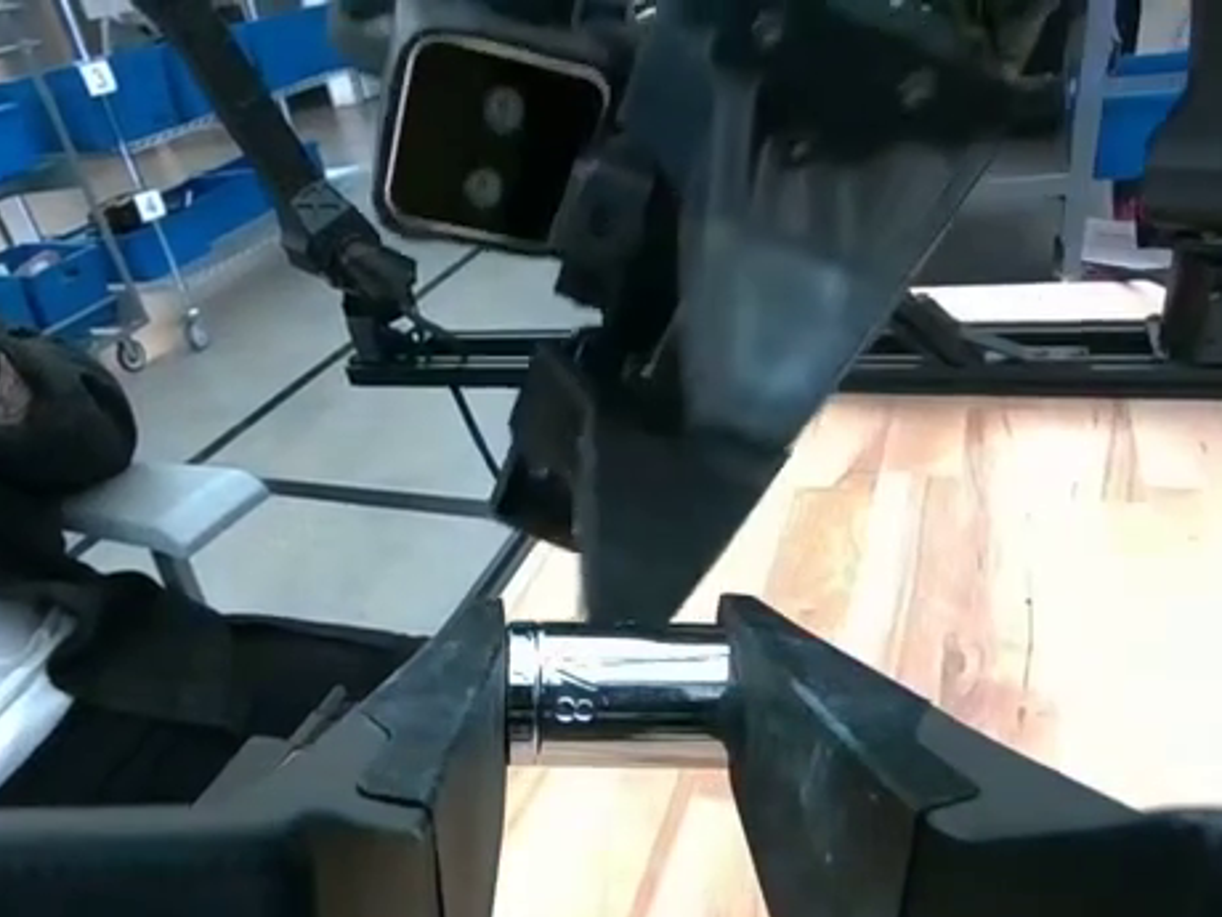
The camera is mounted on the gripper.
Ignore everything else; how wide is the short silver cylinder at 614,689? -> Maybe 1.5 cm.
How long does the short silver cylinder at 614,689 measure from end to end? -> It's 2.3 cm long.
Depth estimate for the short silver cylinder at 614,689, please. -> About 9.2 cm.
